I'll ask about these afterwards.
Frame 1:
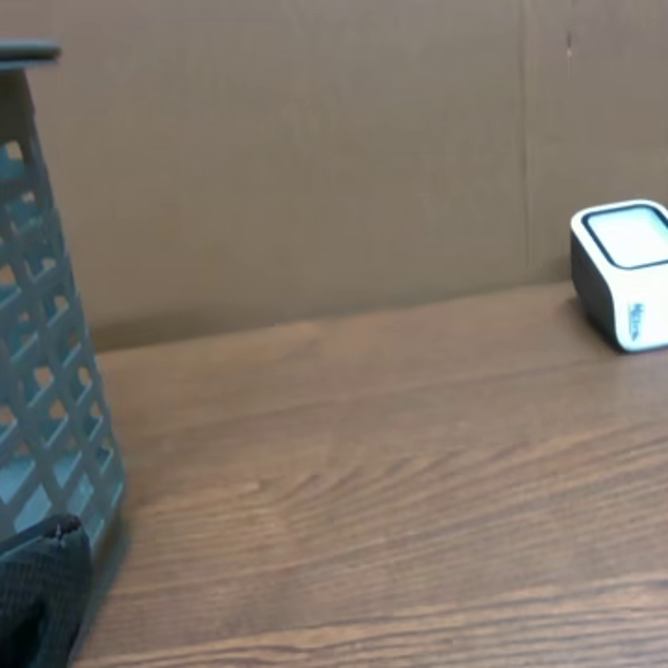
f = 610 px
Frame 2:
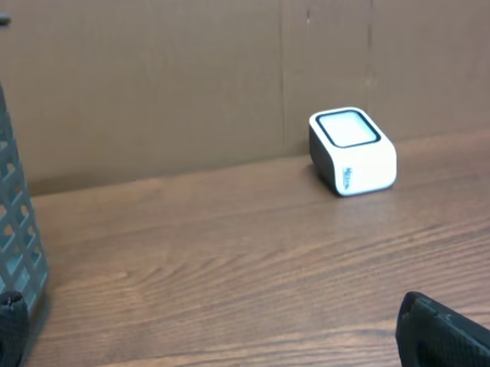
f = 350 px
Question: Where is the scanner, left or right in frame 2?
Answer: right

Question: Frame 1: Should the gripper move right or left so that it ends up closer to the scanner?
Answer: right

